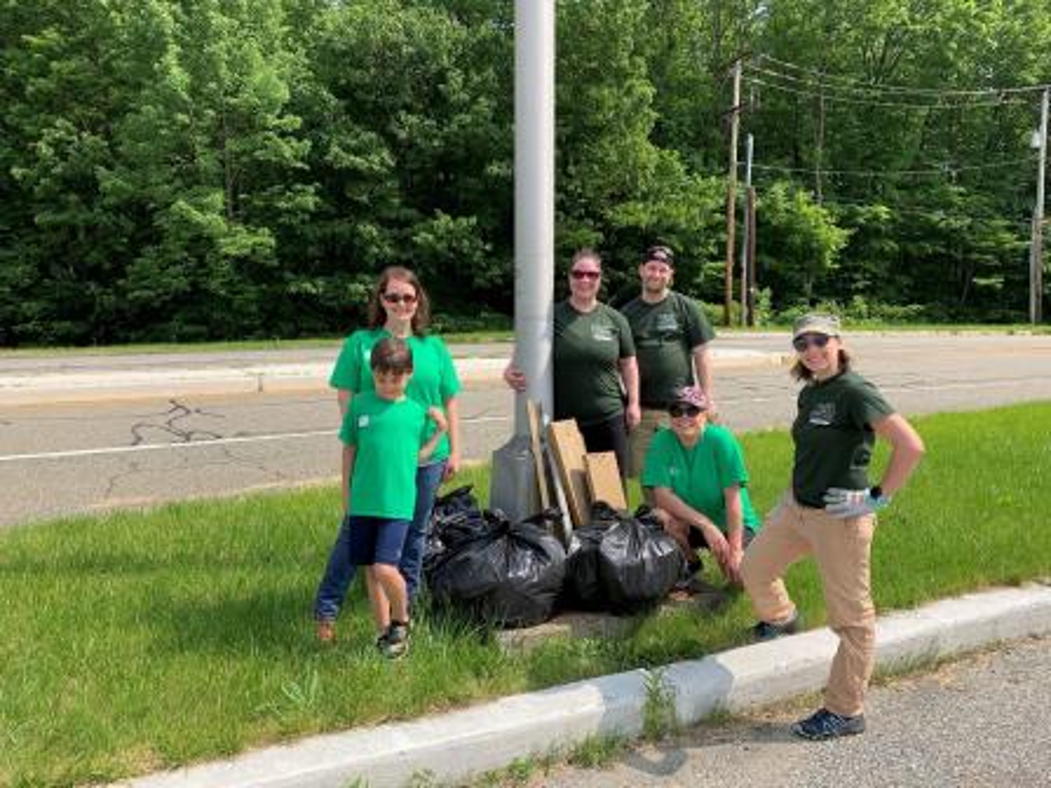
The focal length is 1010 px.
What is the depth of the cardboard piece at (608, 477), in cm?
512.5
